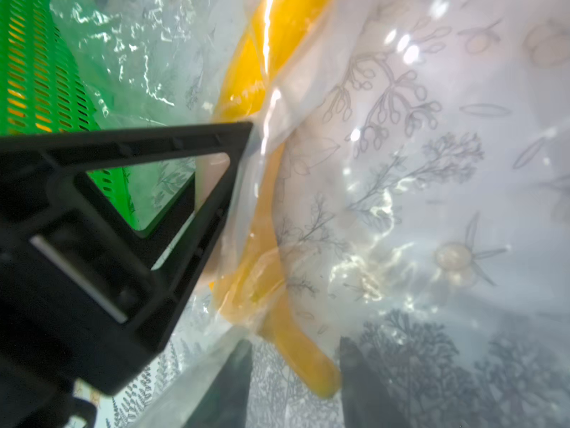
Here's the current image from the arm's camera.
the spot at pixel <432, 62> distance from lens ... 8.9 cm
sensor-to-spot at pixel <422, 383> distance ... 8.2 cm
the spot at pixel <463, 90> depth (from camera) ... 8.3 cm
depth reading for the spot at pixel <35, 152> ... 5.8 cm
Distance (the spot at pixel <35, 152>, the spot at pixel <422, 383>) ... 12.9 cm
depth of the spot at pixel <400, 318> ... 8.7 cm
